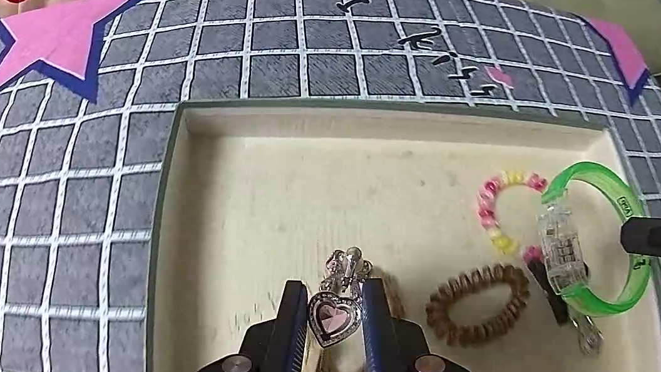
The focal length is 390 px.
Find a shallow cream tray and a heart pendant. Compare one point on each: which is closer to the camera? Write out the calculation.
Shallow cream tray: at (263, 186), depth: about 20.9 cm
Heart pendant: at (332, 316), depth: about 12.8 cm
Compare the depths: 12.8 < 20.9
Closer to the camera: heart pendant
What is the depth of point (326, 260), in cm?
19.6
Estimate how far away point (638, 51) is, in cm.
34.4
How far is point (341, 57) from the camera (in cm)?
26.1
